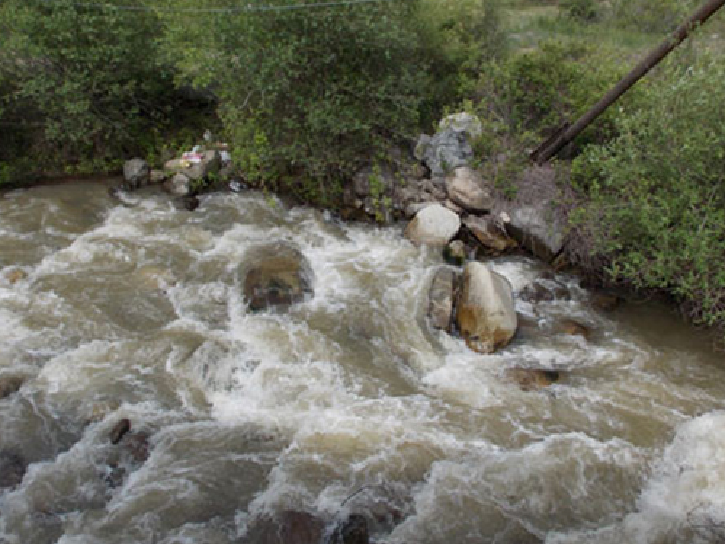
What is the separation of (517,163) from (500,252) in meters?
2.07

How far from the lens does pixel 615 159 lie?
31.1 ft

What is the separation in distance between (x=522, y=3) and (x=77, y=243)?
20289mm

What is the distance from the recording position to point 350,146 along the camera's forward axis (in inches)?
518

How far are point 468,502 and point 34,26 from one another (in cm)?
1355

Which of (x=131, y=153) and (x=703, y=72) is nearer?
(x=703, y=72)

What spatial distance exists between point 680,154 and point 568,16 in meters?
15.2

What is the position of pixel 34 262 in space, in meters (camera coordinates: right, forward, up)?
(-6.18, 11.75, 0.18)

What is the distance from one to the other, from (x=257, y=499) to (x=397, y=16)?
1050cm

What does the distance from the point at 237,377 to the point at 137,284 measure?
3.39 meters

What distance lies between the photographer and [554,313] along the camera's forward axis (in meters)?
10.5

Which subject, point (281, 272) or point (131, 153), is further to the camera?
point (131, 153)

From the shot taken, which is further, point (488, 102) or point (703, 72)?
point (488, 102)

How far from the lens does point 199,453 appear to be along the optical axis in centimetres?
783

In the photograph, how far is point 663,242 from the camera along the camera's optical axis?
28.9ft

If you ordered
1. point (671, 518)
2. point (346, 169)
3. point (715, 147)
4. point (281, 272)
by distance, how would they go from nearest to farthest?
point (671, 518)
point (715, 147)
point (281, 272)
point (346, 169)

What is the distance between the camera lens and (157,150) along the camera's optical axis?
15835 mm

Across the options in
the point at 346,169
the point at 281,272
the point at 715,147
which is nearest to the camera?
the point at 715,147

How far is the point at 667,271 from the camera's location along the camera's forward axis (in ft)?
28.5

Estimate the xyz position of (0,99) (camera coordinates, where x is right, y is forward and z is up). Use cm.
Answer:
(-840, 1455, 402)

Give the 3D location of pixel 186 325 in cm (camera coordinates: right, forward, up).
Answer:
(-291, 1016, -88)

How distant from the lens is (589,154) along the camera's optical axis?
10856 mm

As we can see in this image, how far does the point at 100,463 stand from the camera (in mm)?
7652
